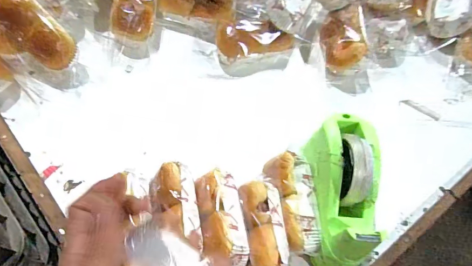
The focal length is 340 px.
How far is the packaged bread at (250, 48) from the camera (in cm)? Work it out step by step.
Edges: (215, 44), (294, 44)
Physical span ~ 13.9 cm
Span in pixels = 294 - 215 = 79 px
Depth = focal length * physical span / span in pixels = 340 * 13.9 / 79 = 59.8 cm
